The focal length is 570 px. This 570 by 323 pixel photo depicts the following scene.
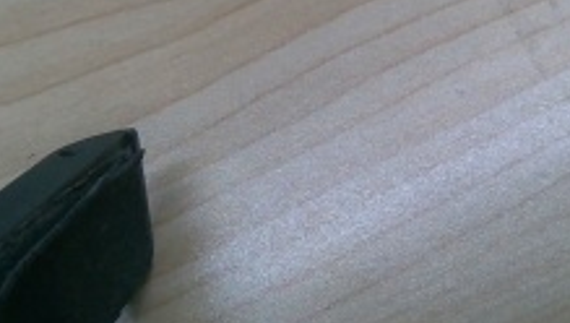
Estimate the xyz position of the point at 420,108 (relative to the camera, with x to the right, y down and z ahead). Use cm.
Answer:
(2.5, -1.0, 10.1)

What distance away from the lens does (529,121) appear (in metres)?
0.097

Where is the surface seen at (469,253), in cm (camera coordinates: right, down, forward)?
(3.1, 1.5, 9.2)

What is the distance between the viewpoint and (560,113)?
9.6 cm

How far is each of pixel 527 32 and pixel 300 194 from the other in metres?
0.053

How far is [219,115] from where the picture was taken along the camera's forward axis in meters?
0.106

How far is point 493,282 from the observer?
0.091m

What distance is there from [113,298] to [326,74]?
0.052m

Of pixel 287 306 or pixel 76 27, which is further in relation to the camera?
pixel 76 27

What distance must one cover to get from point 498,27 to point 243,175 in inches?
2.19

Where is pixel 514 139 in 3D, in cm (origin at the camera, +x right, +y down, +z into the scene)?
(4.1, -0.4, 9.6)

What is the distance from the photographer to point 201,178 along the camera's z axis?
10.3cm

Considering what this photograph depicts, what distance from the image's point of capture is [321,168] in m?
0.100

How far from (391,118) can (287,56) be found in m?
0.023

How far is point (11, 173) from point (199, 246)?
0.038 metres

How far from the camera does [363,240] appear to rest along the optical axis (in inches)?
3.77

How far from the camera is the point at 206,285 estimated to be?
98mm

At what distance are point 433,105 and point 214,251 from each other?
1.81 inches

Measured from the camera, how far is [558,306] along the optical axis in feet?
0.290
